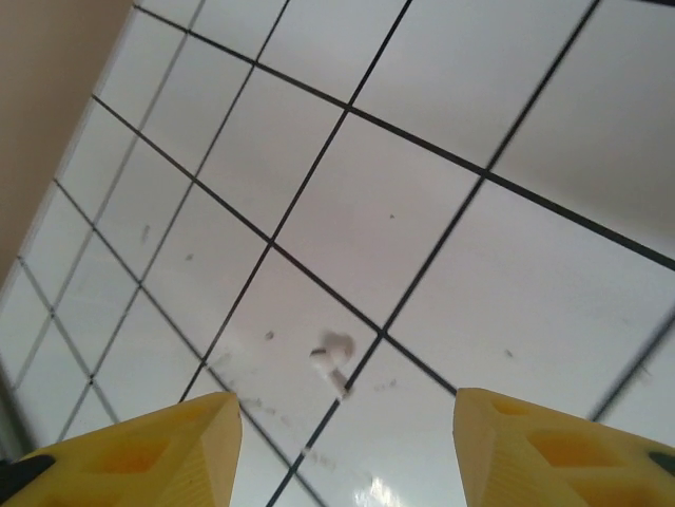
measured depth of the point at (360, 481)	22.4 centimetres
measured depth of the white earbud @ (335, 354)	24.3 centimetres
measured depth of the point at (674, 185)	17.2 centimetres
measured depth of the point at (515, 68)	21.3 centimetres
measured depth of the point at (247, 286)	28.5 centimetres
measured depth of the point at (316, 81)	27.9 centimetres
